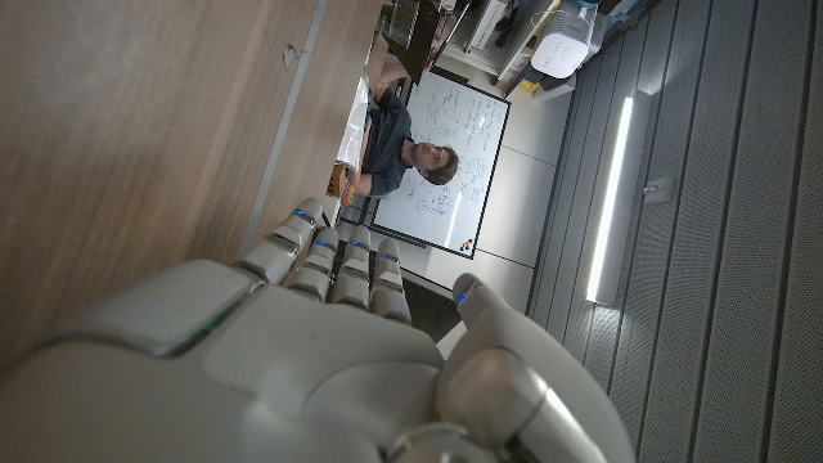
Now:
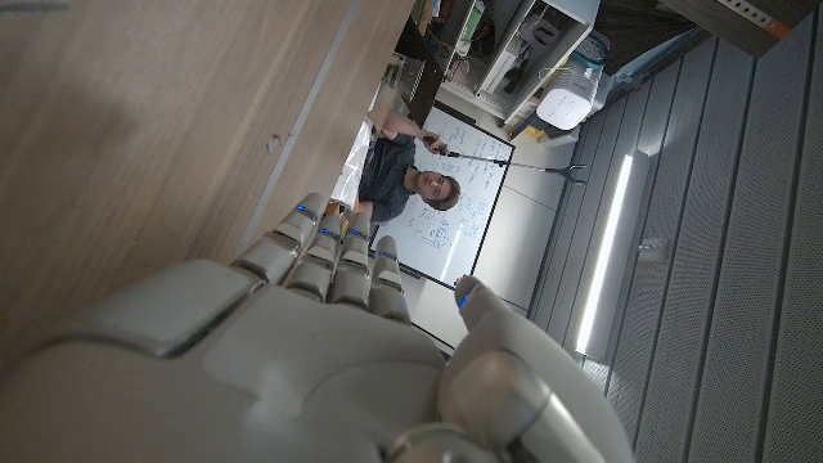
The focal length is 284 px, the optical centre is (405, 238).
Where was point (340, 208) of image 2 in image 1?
[345, 171]
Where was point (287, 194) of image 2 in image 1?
[302, 131]
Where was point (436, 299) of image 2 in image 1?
[442, 266]
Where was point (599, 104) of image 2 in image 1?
[596, 47]
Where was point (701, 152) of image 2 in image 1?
[705, 83]
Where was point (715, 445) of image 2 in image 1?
[729, 369]
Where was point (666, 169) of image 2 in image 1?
[669, 108]
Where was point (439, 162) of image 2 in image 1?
[434, 127]
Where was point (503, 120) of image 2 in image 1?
[496, 76]
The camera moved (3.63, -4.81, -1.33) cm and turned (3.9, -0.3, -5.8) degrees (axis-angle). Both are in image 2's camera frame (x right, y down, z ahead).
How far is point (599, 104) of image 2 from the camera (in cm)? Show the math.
Same point in image 1: (596, 47)
Lens distortion: small, but non-square pixels can throw off triangulation
Estimated depth ≈ 183.0 cm
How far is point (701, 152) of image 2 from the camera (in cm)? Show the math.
Same point in image 1: (705, 83)
Lens distortion: small, but non-square pixels can throw off triangulation
Estimated depth ≈ 135.5 cm
